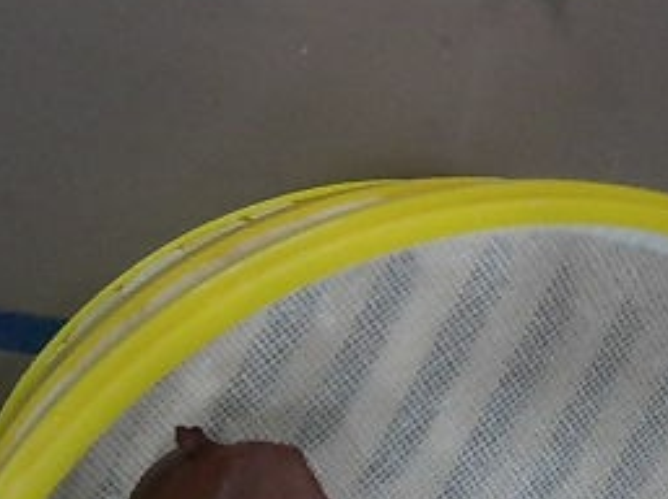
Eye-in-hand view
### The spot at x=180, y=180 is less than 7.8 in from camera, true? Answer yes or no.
no

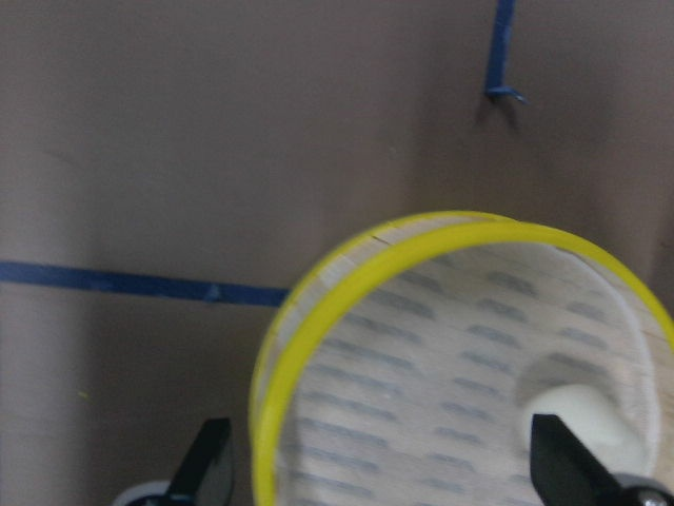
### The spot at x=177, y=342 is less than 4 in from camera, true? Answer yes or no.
no

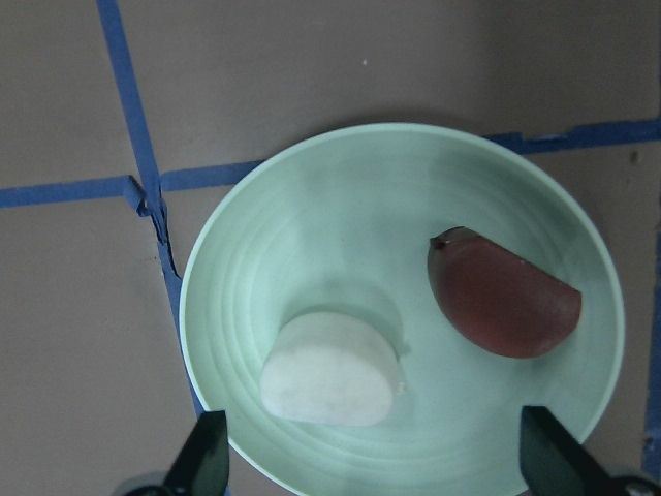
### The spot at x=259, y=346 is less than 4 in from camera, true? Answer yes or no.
no

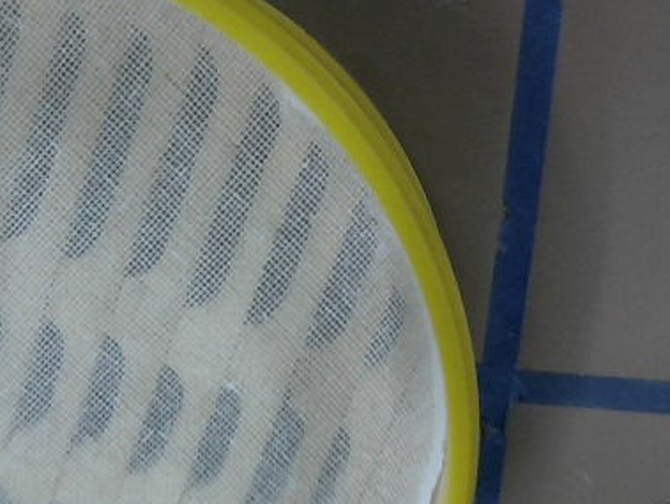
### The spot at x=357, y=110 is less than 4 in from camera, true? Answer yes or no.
no

